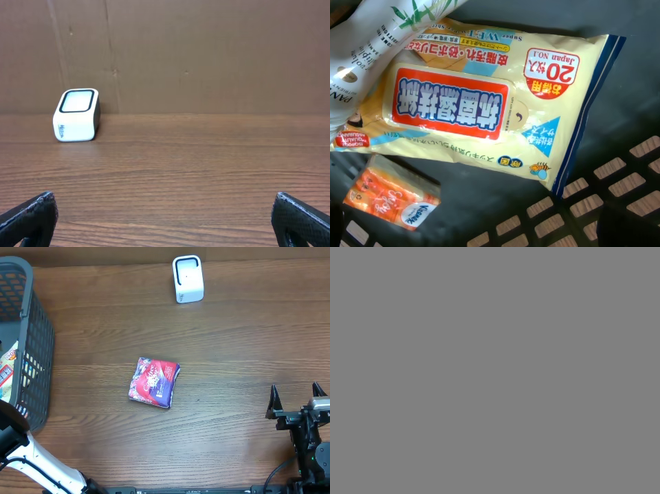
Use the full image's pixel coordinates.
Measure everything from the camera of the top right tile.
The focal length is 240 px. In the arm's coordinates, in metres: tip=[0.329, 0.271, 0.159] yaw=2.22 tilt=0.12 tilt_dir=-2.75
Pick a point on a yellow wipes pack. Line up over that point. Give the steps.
Yellow wipes pack: at (473, 106)
Where the gripper would land: (461, 132)
Error right in the picture ≈ 0.008 m
Error up in the picture ≈ 0.020 m
Picture right, in the arm's axes = (cos(yaw), sin(yaw)) = (cos(2.22), sin(2.22)) = (-0.605, 0.797)
Picture up, in the arm's axes = (-sin(yaw), cos(yaw)) = (-0.797, -0.605)
Move = error right × picture right + error up × picture up = 0.008 × (-0.605, 0.797) + 0.020 × (-0.797, -0.605) = (-0.021, -0.006) m
Target = tip + move = (0.329, 0.271) + (-0.021, -0.006) = (0.308, 0.265) m
Distance to move = √((-0.021)² + (-0.006)²) = 0.022 m
Lined up to begin with (within 0.02 m)? 0.022 ≥ 0.02, so no
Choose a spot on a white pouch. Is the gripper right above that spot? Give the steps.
White pouch: at (338, 61)
Where the gripper would land: (461, 132)
Error right in the picture ≈ -0.071 m
Error up in the picture ≈ 0.053 m
Picture right, in the arm's axes = (cos(yaw), sin(yaw)) = (cos(2.22), sin(2.22)) = (-0.605, 0.797)
Picture up, in the arm's axes = (-sin(yaw), cos(yaw)) = (-0.797, -0.605)
Move = error right × picture right + error up × picture up = -0.071 × (-0.605, 0.797) + 0.053 × (-0.797, -0.605) = (0.001, -0.089) m
Target = tip + move = (0.329, 0.271) + (0.001, -0.089) = (0.330, 0.182) m
Distance to move = √(0.001² + (-0.089)²) = 0.089 m
Lined up (within 0.02 m)? 0.089 ≥ 0.02, so no
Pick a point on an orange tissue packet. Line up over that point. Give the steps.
Orange tissue packet: at (392, 195)
Where the gripper would land: (461, 132)
Error right in the picture ≈ -0.061 m
Error up in the picture ≈ -0.063 m
Picture right, in the arm's axes = (cos(yaw), sin(yaw)) = (cos(2.22), sin(2.22)) = (-0.605, 0.797)
Picture up, in the arm's axes = (-sin(yaw), cos(yaw)) = (-0.797, -0.605)
Move = error right × picture right + error up × picture up = -0.061 × (-0.605, 0.797) + (-0.063) × (-0.797, -0.605) = (0.087, -0.011) m
Target = tip + move = (0.329, 0.271) + (0.087, -0.011) = (0.416, 0.260) m
Distance to move = √(0.087² + (-0.011)²) = 0.088 m
Lined up to begin with (within 0.02 m)? 0.088 ≥ 0.02, so no
